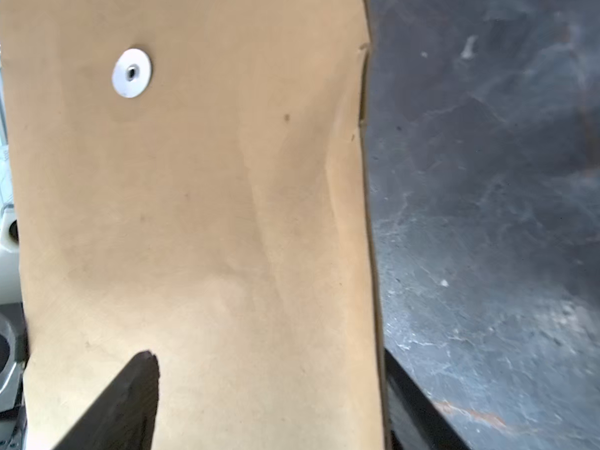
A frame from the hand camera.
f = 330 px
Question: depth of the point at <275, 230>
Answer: 11.3 centimeters

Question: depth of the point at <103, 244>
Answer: 15.7 centimeters

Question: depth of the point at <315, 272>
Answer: 10.5 centimeters

